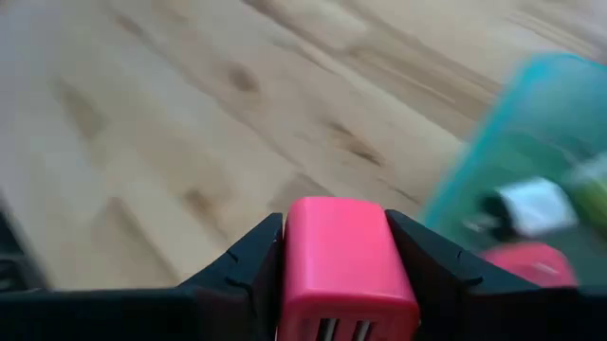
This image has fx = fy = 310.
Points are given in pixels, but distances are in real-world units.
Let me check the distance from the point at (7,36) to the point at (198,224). approx. 0.41 m
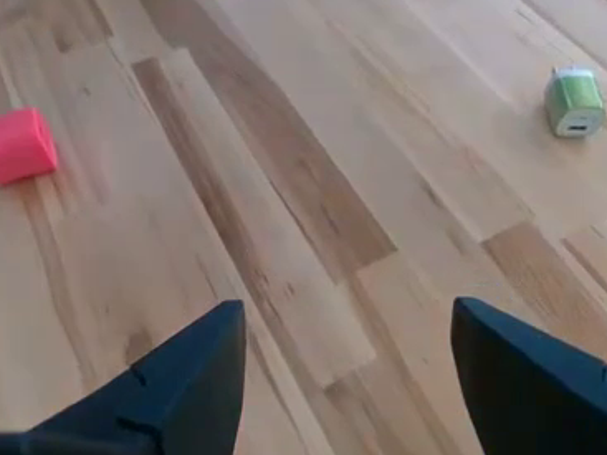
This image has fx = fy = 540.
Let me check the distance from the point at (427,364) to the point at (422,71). approx. 0.22 m
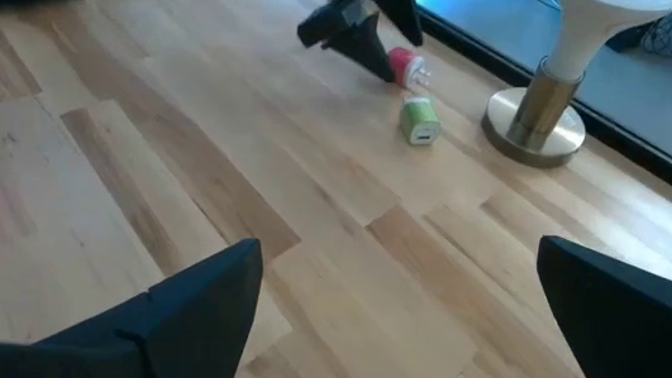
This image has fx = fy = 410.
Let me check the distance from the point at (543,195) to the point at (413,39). approx. 0.22 m
